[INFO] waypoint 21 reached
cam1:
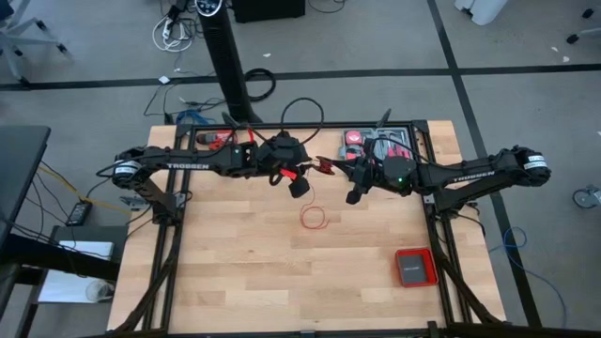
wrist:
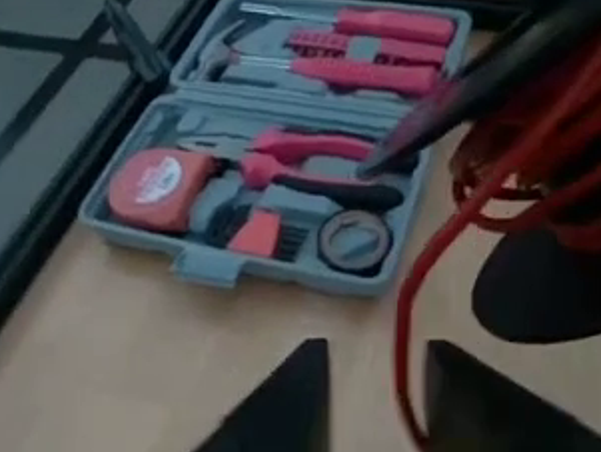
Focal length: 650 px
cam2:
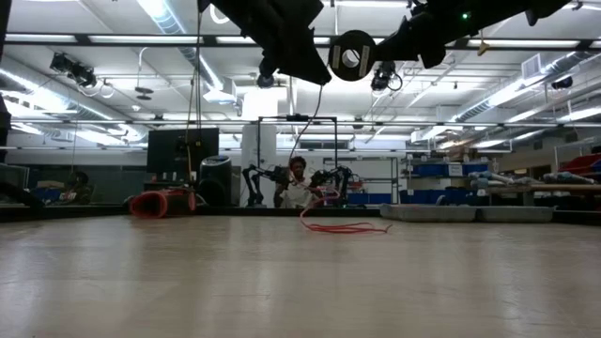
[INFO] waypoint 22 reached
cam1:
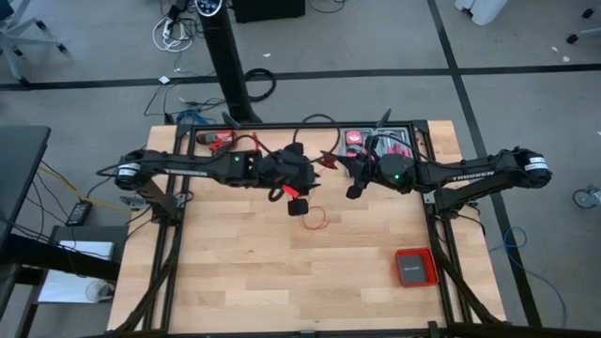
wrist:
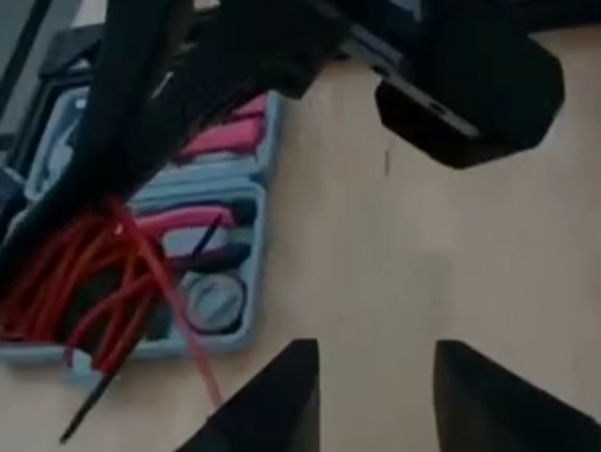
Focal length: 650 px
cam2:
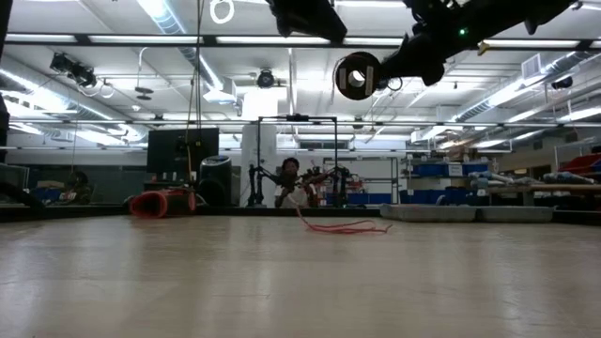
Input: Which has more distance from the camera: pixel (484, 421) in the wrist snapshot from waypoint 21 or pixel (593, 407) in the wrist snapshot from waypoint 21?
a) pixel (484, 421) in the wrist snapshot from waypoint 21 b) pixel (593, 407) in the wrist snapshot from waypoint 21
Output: b)
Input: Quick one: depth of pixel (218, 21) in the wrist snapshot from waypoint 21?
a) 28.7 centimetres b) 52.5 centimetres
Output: b)
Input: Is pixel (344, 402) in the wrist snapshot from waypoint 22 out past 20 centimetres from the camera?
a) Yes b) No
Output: a)
